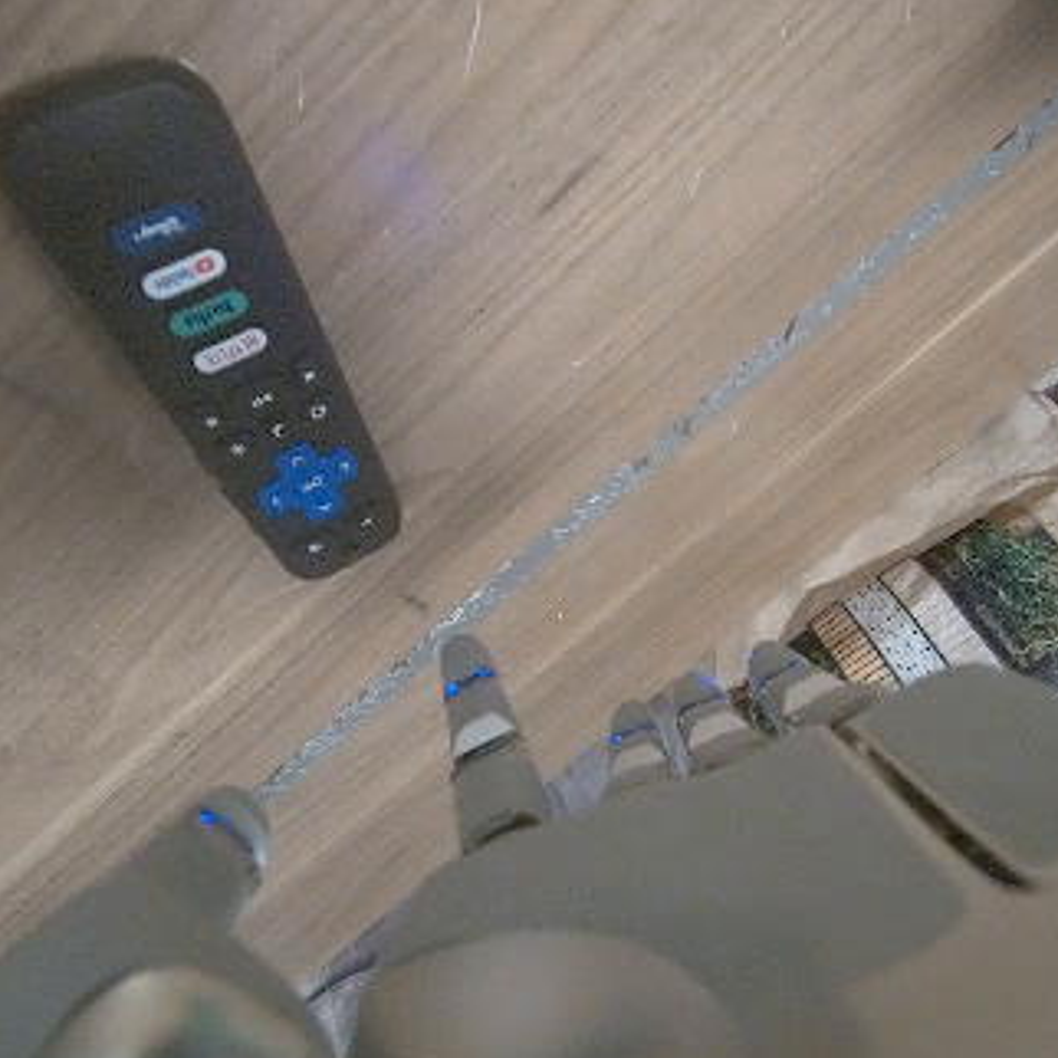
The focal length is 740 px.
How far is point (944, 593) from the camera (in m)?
0.503
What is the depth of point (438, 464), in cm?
25.7
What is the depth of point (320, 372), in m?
0.182
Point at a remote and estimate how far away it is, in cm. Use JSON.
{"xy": [119, 162], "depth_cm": 13.3}
